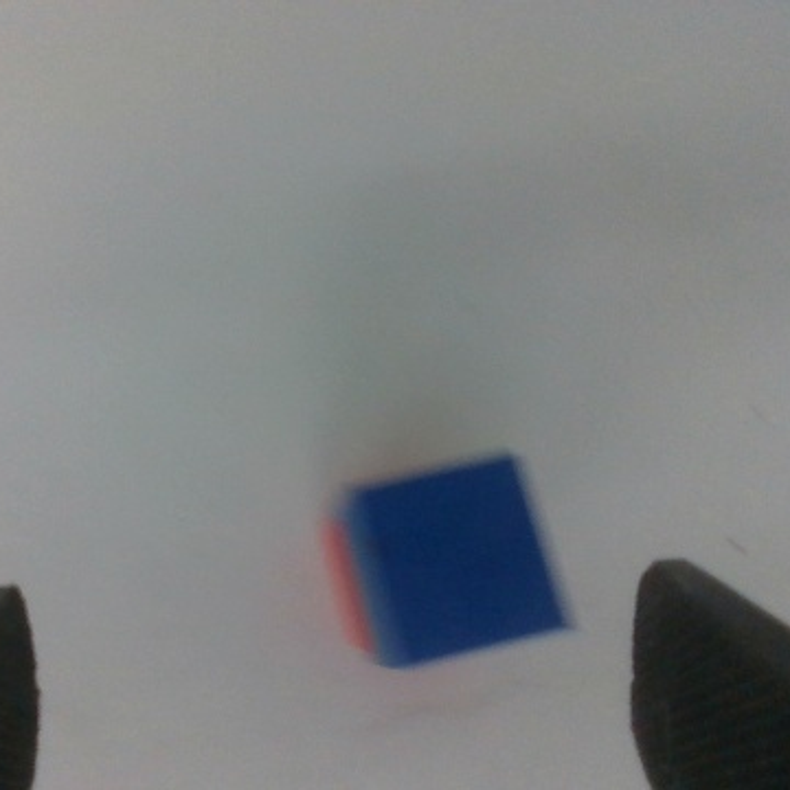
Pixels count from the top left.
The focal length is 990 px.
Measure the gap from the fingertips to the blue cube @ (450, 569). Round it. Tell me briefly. 0.15m.
